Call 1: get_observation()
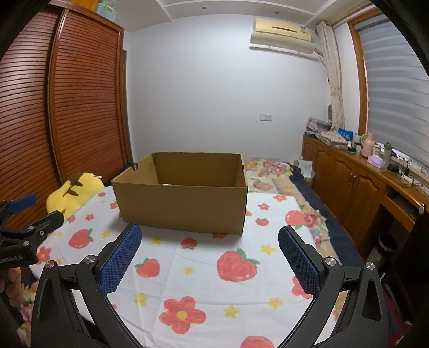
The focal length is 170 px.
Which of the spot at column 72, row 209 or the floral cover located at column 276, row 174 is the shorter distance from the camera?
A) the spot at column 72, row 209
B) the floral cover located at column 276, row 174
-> A
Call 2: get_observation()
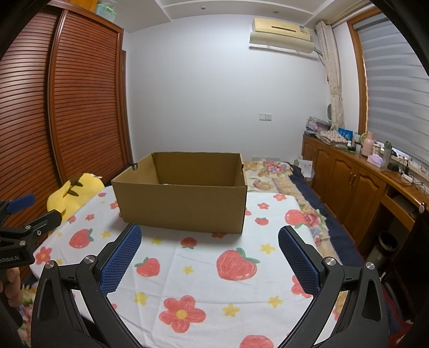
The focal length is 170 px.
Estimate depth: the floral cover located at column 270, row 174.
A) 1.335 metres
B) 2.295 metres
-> A
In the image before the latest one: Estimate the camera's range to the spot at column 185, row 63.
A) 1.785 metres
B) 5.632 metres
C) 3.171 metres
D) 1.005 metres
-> A
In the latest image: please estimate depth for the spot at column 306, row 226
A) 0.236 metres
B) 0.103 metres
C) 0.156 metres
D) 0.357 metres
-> D
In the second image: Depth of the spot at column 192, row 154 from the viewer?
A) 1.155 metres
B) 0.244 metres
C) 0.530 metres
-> C
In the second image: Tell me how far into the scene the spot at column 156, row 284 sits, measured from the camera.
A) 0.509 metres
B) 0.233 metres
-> B
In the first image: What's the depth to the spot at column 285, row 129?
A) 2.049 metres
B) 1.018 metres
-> A
